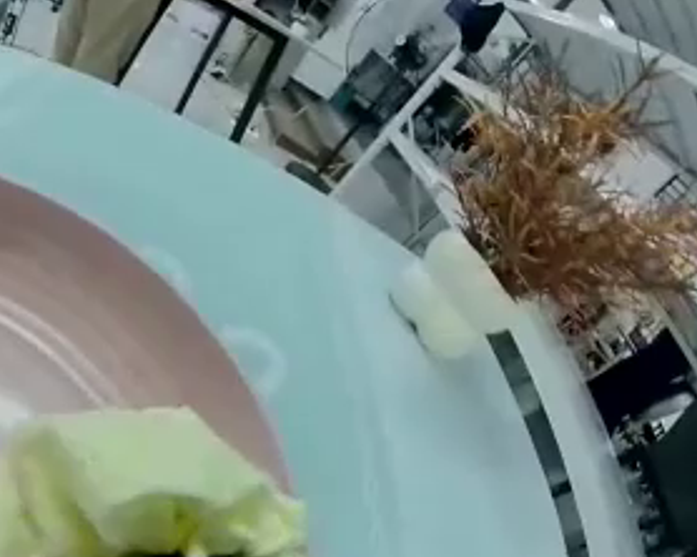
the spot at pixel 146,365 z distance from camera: 11.4 cm
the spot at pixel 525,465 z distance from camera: 33.7 cm
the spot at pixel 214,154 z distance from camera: 30.1 cm
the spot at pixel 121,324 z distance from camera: 11.3 cm
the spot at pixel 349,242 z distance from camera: 36.2 cm
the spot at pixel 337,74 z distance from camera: 417.3 cm
